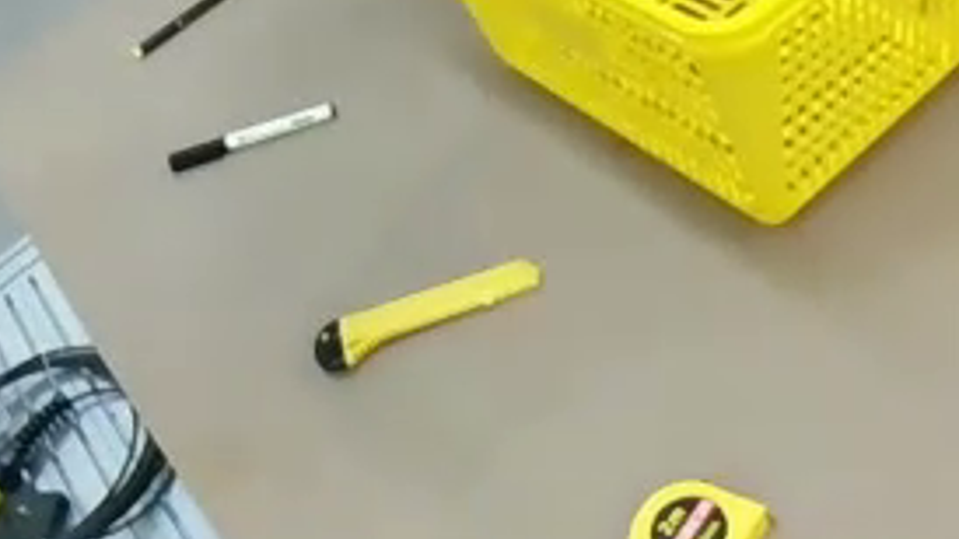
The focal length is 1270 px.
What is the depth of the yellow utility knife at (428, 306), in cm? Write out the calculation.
Actual size ≈ 14.4 cm
Opposite edges: (315, 355), (530, 262)
Apparent size = √((530 - 315)² + (355 - 262)²) = 234 px
Distance from the camera = focal length × actual size / apparent size = 1270 × 14.4 / 234 = 78.2 cm
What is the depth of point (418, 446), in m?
0.715
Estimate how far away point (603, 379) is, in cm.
71.0
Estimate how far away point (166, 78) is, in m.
1.041
